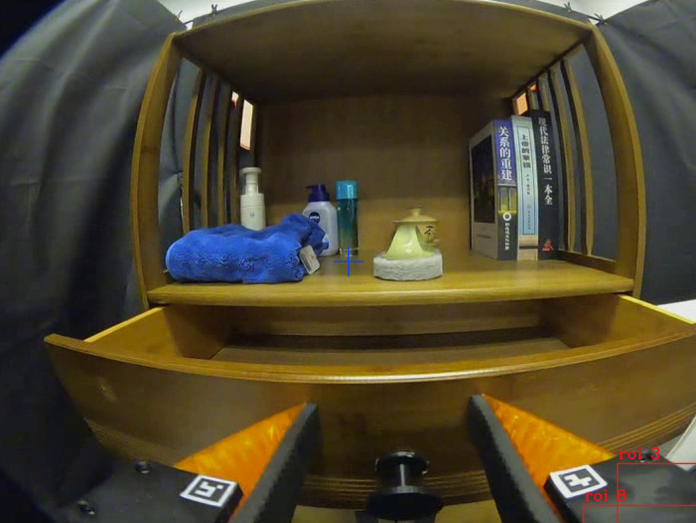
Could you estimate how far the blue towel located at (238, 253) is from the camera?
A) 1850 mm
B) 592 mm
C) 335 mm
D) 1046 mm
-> C)
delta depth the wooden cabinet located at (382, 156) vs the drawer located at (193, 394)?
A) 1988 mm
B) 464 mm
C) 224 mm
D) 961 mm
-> B)
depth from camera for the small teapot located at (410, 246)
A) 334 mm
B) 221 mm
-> A)
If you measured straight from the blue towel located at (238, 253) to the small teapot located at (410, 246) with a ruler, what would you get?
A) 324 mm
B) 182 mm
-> B)
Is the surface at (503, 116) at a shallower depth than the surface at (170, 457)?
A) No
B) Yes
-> A)
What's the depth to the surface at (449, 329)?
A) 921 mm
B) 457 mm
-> B)
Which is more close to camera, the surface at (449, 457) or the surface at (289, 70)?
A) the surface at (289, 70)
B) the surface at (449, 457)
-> B)
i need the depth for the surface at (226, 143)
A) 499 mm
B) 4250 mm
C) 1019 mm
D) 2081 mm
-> A)
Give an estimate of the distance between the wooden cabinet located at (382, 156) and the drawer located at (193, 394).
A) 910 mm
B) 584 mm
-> B)
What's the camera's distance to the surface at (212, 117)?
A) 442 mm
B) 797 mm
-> A)
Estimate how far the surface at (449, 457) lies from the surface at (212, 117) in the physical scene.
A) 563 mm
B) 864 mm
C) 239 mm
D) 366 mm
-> A)
